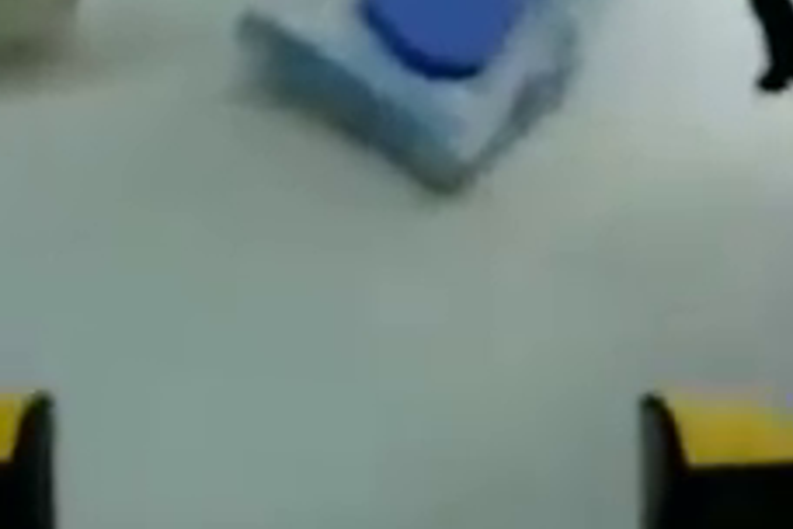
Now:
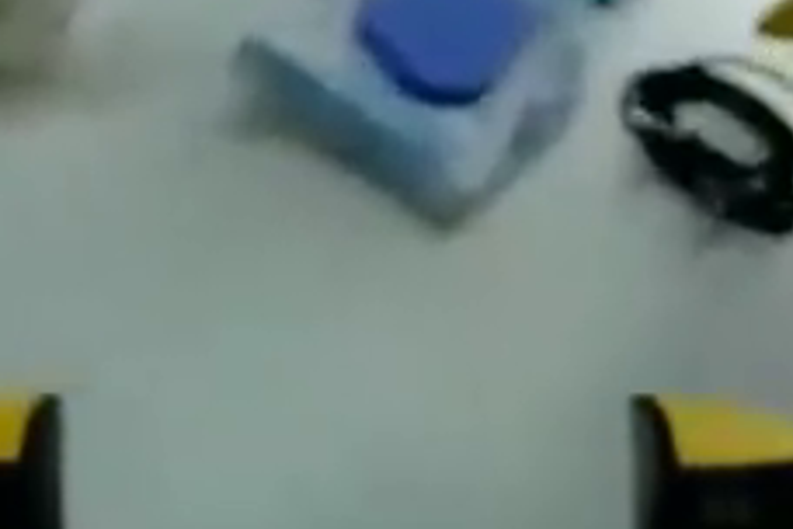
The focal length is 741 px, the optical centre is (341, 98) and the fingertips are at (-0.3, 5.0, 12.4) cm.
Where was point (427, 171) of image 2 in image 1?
[428, 143]
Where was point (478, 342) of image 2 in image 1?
[479, 312]
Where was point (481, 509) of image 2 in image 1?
[484, 482]
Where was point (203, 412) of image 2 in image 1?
[206, 384]
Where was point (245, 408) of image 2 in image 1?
[249, 380]
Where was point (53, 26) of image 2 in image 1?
[63, 1]
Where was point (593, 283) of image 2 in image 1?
[590, 254]
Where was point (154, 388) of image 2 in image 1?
[156, 364]
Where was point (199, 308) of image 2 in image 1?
[206, 278]
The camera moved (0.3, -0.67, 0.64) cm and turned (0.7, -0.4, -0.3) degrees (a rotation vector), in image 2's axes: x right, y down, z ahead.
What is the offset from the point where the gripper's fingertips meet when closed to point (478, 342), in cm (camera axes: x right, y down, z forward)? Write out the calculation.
In image 1: (479, 312)
Lens distortion: too large to triangulate
Depth by eye ~ 21.6 cm
Right of the camera ~ 4.2 cm
Down from the camera ~ 7.5 cm
Offset = (right, down, depth) - fingertips = (4.2, 7.5, 21.6) - (-0.3, 5.0, 12.4) = (4.5, 2.5, 9.2) cm
Between the fingers? no
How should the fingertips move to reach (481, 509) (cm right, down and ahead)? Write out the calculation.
In image 1: (484, 482)
Lens distortion: too large to triangulate
Depth by eye ~ 17.3 cm
Right of the camera ~ 3.7 cm
Down from the camera ~ 10.9 cm
Offset = (right, down, depth) - fingertips = (3.7, 10.9, 17.3) - (-0.3, 5.0, 12.4) = (4.0, 5.9, 4.9) cm
Between the fingers? no
